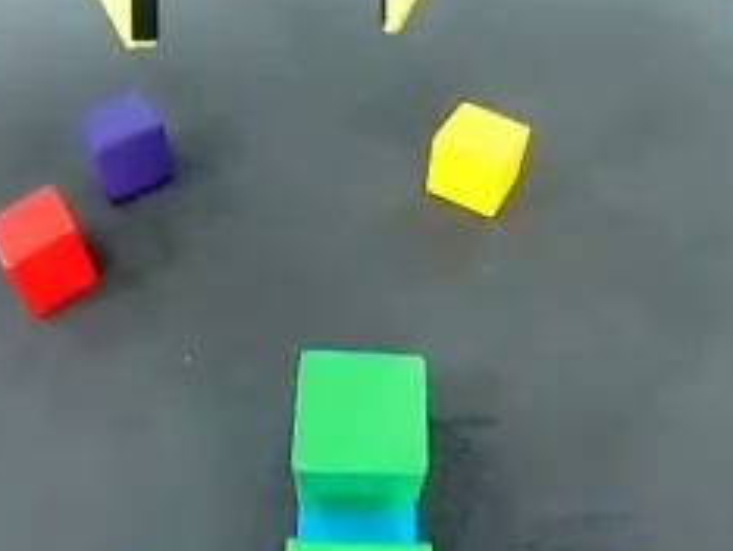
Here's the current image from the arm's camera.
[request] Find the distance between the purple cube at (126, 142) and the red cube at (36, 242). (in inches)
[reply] about 2.3in
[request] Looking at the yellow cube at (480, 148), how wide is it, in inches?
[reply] about 1.3in
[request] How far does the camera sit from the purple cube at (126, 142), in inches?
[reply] about 9.2in
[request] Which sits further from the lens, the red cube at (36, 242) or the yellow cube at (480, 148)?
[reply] the yellow cube
